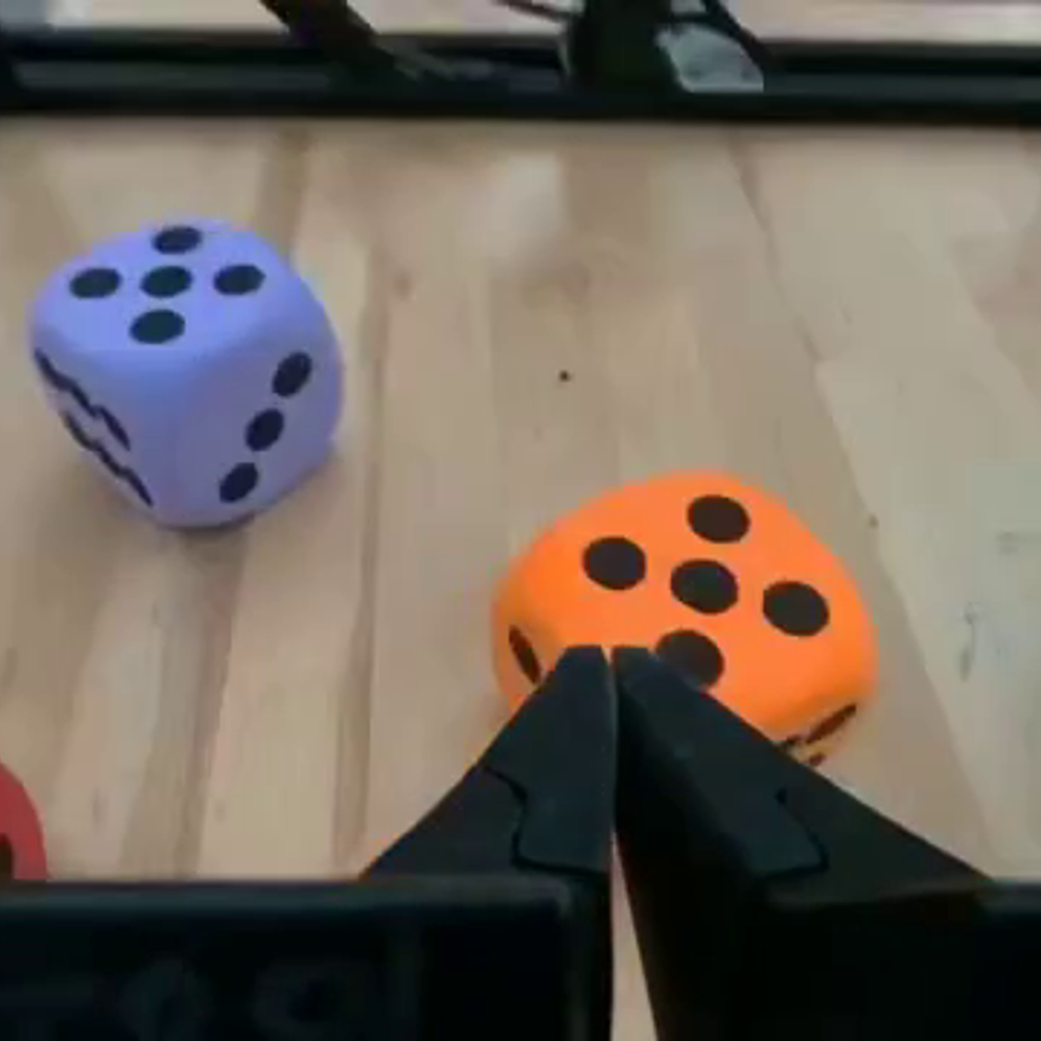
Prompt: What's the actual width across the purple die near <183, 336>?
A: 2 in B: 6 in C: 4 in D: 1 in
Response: C

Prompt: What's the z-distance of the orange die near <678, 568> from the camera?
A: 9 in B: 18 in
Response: A

